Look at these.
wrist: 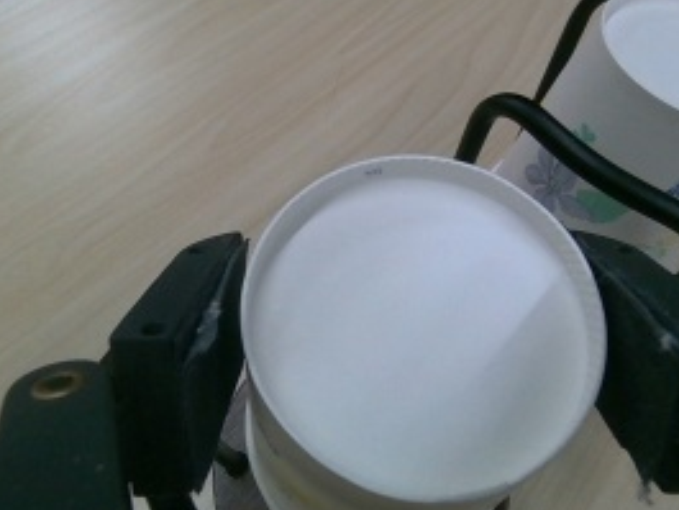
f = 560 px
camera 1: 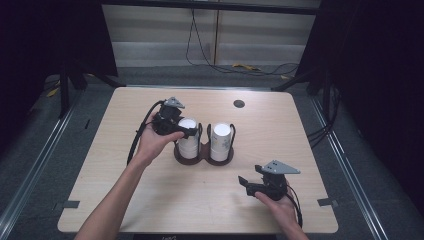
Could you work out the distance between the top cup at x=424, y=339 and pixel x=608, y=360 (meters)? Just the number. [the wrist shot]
0.029

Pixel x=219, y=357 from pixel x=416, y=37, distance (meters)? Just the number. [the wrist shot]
0.300

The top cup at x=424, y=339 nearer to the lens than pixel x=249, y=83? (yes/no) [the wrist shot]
yes

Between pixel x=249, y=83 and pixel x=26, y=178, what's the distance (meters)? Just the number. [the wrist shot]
0.123

